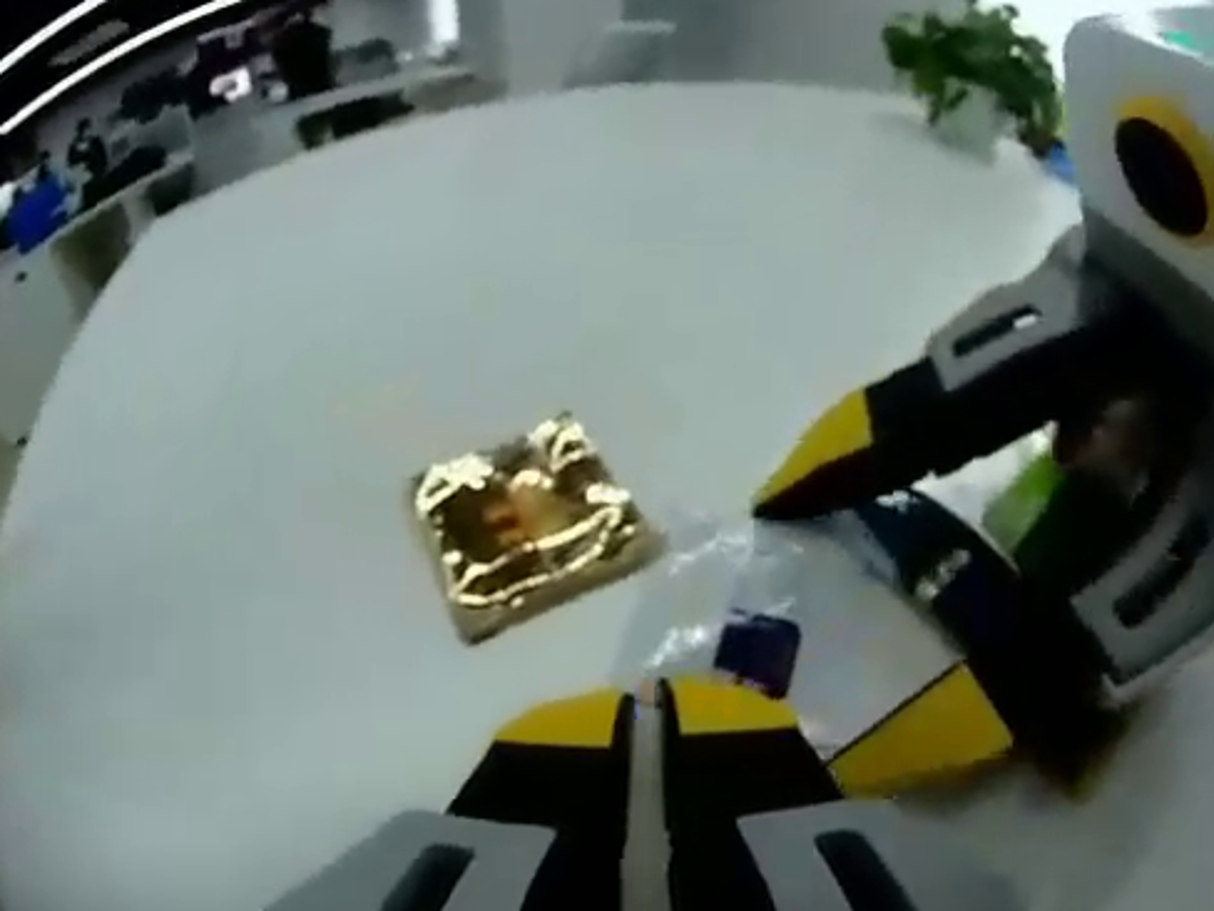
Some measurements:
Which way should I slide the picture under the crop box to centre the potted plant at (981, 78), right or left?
left
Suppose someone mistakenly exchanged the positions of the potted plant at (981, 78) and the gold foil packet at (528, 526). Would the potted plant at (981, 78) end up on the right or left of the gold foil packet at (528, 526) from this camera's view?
left
